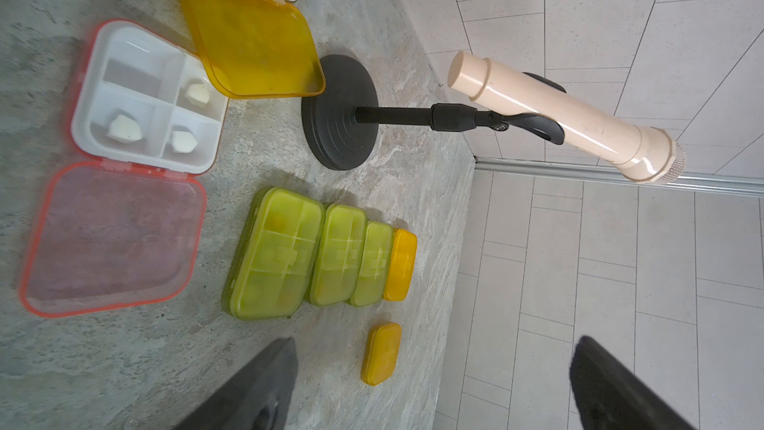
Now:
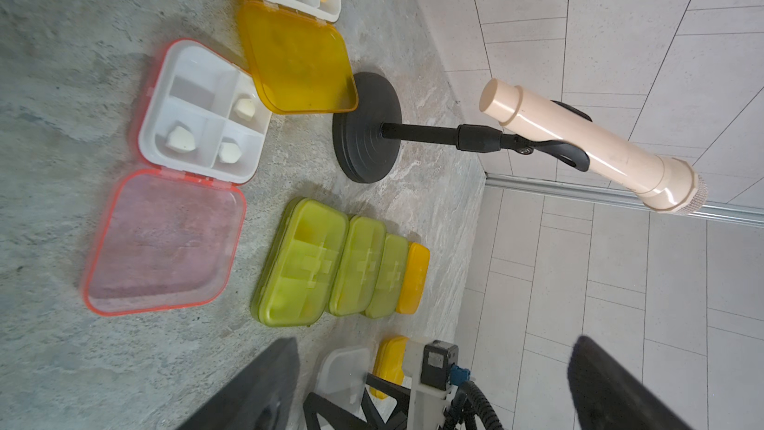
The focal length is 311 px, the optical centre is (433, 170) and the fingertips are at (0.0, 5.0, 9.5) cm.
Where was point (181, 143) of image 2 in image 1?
[125, 132]
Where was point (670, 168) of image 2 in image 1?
[647, 136]
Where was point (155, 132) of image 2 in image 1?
[91, 121]
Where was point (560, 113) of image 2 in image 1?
[532, 84]
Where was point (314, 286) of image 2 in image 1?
[290, 276]
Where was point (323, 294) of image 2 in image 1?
[301, 284]
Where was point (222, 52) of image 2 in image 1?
[165, 34]
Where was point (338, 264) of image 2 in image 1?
[316, 253]
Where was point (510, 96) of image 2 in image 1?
[478, 68]
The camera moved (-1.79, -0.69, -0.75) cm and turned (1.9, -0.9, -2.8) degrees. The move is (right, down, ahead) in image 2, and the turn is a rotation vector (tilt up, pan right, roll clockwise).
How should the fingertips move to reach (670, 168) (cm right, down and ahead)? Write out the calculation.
Same point in image 1: (647, 136)
Lens distortion: small
Corrected for the turn = (647, 136) rotated by (-1.9, 0.9, 2.8) degrees = (655, 157)
Disparity in x = 655 - 670 = -15 px
Pixels from centre = 655 - 433 = 222 px
Depth = (focal length · move right - pixels from centre · move ahead) / disparity = (311 · (-1.79) - 222 · (-0.75)) / (-15) = (-556.69 - (-166.5)) / (-15) = -390.19 / (-15) = 26.0 cm
Right of the camera = (x - centre x) · depth / focal length = (670 - 433) · 26.0 / 311 = 19.8 cm
Down from the camera = (y - centre y) · depth / focal length = (168 - 170) · 26.0 / 311 = -0.2 cm
From the fingertips = (right, down, depth) - fingertips = (19.8, -0.2, 26.0) - (0.0, 5.0, 9.5) = (19.8, -5.2, 16.5) cm
Is that point where the fingertips would close? no
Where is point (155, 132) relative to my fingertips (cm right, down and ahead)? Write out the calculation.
Same point in image 1: (91, 121)
Lens distortion: small
Corrected for the turn = (91, 121) rotated by (-1.9, 0.9, 2.8) degrees = (106, 116)
Disparity in x = 106 - 155 = -49 px
Pixels from centre = 106 - 433 = -327 px
Depth = (focal length · move right - pixels from centre · move ahead) / disparity = (311 · (-1.79) - (-327) · (-0.75)) / (-49) = (-556.69 - 245.25) / (-49) = -801.94 / (-49) = 16.4 cm
Right of the camera = (x - centre x) · depth / focal length = (155 - 433) · 16.4 / 311 = -14.7 cm
Down from the camera = (y - centre y) · depth / focal length = (132 - 170) · 16.4 / 311 = -2.0 cm
From the fingertips = (right, down, depth) - fingertips = (-14.7, -2.0, 16.4) - (0.0, 5.0, 9.5) = (-14.7, -7.0, 6.9) cm
Is that point where the fingertips would close? no
